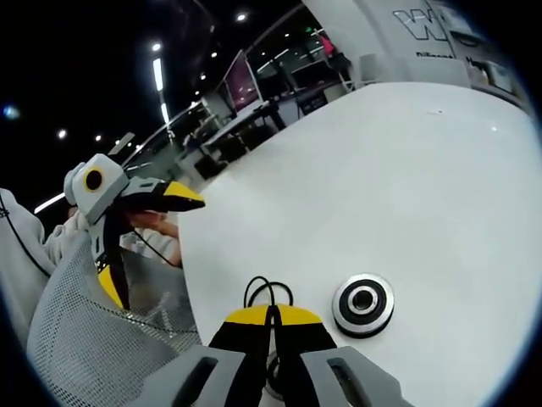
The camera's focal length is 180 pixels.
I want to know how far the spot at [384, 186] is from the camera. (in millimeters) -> 176
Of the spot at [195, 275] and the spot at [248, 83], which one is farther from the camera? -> spot at [248, 83]
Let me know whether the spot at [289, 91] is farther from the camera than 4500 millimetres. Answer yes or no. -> no
